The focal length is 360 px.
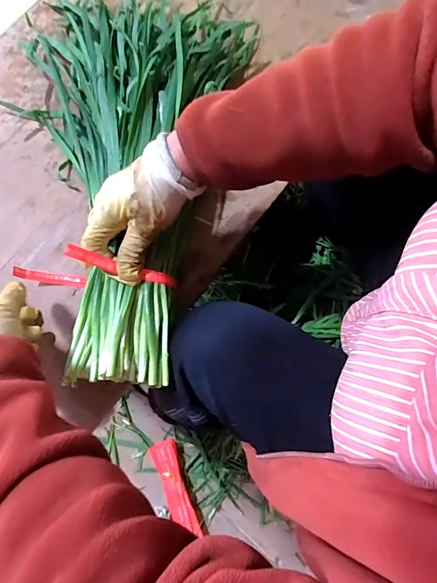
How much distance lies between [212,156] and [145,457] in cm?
65.6

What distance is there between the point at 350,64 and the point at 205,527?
766 millimetres

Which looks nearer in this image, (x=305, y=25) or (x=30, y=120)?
(x=30, y=120)

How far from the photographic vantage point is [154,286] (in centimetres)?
35.5

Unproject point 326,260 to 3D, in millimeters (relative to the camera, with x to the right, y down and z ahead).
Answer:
(176, -51, 601)

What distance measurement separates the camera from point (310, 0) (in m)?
0.52

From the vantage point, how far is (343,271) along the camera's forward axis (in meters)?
0.57

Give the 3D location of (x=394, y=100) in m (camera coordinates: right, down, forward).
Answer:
(0.118, -0.128, 0.251)

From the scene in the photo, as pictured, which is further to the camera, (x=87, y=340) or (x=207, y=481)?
(x=207, y=481)

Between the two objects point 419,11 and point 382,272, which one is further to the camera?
point 382,272

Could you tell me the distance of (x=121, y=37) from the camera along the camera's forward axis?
16.33 inches

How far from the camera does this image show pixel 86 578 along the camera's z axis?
0.578 ft

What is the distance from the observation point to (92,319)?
0.36 m

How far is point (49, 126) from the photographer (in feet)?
1.46

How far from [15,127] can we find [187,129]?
11.91 inches

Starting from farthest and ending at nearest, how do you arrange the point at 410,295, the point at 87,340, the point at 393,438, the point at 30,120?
the point at 30,120, the point at 87,340, the point at 410,295, the point at 393,438

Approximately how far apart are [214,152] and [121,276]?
13.8 centimetres

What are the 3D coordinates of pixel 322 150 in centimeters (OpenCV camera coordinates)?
(7.8, -10.6, 27.8)

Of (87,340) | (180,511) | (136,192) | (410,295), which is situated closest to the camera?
(410,295)

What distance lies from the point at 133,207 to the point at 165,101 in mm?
163

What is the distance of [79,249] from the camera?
0.32m

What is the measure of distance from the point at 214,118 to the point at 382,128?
12.0cm

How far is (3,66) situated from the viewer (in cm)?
47.0
